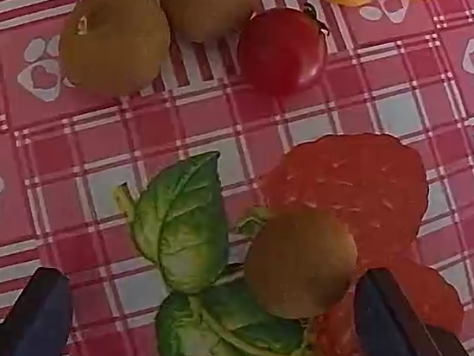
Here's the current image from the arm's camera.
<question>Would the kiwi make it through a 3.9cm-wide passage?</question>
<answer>yes</answer>
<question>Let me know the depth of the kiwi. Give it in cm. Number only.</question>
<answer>11.3</answer>
